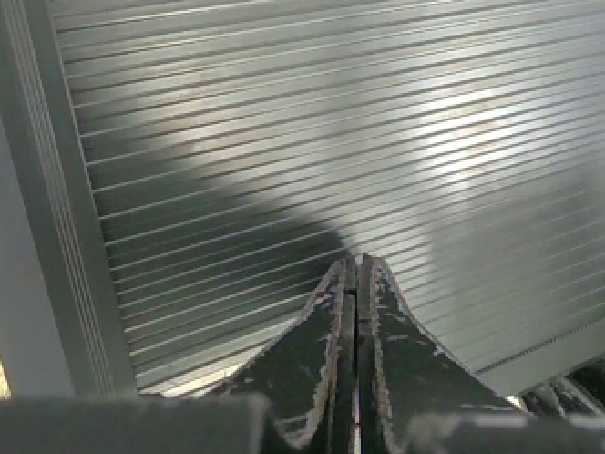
Give me the depth of pixel <430, 31>.
Answer:
14.0 cm.
What distance is pixel <31, 112> from the camera at?
Answer:
11.5 cm.
please estimate depth for pixel <312, 41>
Answer:
13.0 cm.
